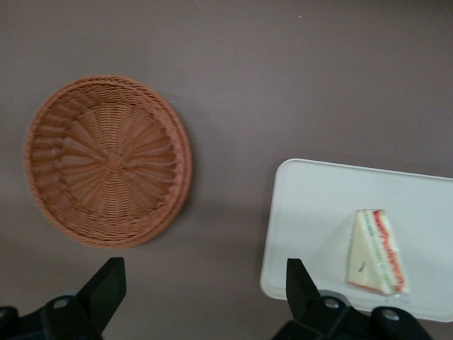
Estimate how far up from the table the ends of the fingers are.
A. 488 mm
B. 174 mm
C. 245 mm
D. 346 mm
D
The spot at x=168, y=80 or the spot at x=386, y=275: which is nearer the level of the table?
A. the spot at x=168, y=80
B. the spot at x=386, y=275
A
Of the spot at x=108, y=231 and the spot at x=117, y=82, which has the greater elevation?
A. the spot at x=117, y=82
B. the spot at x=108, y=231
A
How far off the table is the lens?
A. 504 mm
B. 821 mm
A
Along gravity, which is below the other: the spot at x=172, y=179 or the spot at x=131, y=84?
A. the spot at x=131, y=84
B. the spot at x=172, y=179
B
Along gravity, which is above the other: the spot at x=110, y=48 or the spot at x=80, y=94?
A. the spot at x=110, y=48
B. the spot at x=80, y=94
B
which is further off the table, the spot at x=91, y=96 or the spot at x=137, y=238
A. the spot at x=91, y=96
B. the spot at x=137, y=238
B
